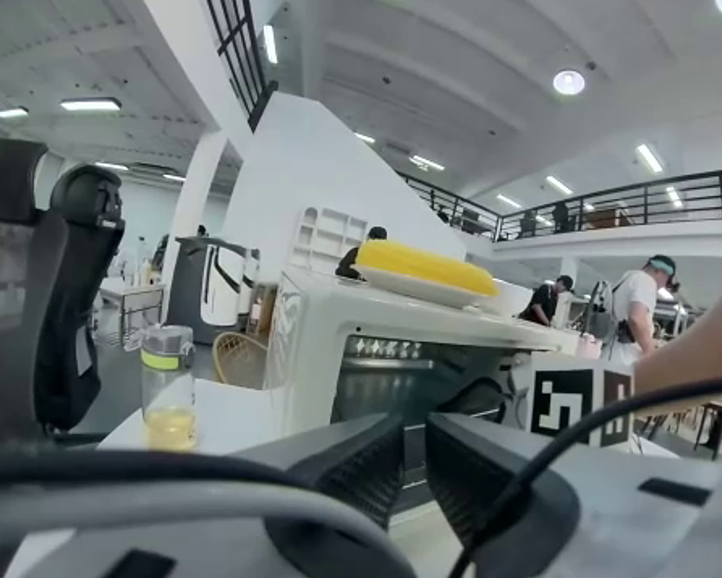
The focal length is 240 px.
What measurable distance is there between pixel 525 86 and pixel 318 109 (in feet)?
13.01

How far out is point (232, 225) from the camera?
10.988 feet

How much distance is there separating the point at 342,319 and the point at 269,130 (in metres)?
4.33

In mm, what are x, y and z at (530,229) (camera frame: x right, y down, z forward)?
(3814, -1417, 4627)

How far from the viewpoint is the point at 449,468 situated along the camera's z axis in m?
0.07

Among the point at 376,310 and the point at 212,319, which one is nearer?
the point at 376,310

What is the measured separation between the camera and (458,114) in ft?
14.80

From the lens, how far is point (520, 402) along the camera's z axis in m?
0.17

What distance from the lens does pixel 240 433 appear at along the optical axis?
344 millimetres

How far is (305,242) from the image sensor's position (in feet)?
11.48

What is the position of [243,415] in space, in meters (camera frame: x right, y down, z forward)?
(-0.212, 0.217, 0.393)

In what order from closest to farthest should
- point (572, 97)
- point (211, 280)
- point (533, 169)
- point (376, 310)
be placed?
point (376, 310) < point (211, 280) < point (572, 97) < point (533, 169)

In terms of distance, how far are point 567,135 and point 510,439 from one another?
5877 mm

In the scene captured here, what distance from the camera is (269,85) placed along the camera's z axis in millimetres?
3350

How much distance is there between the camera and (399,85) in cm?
431.3

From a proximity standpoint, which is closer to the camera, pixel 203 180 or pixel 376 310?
pixel 376 310

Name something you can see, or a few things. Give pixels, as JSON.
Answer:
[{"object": "oven", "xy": [376, 355]}]

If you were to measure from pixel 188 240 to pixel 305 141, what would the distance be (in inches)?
90.63
